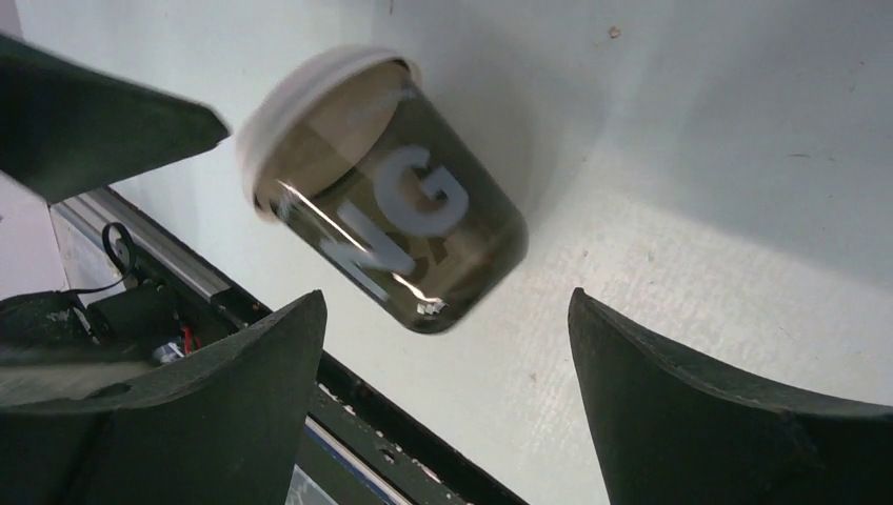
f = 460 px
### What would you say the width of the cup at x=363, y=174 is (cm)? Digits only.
6.8

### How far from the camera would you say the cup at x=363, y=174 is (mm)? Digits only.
154

